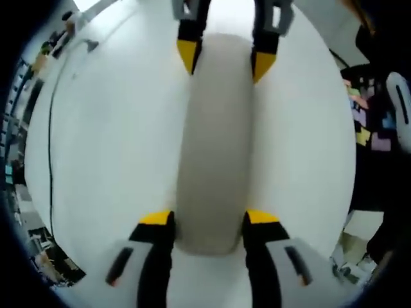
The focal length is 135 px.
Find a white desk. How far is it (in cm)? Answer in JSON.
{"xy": [116, 141], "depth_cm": 12.9}
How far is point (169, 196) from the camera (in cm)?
12.4
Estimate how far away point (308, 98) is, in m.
0.139
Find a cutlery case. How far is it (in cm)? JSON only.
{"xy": [215, 141], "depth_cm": 9.5}
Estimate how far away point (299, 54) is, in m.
0.152
